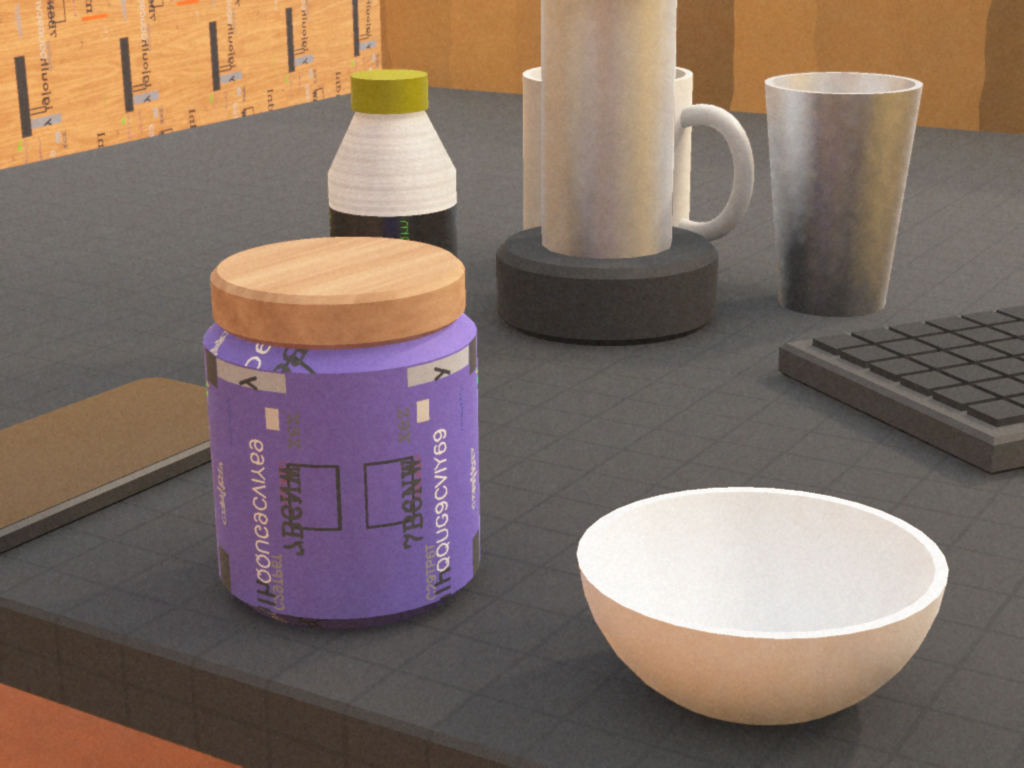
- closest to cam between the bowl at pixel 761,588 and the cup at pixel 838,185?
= bowl
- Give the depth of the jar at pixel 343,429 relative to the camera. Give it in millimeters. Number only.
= 448
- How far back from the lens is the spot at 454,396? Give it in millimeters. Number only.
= 464
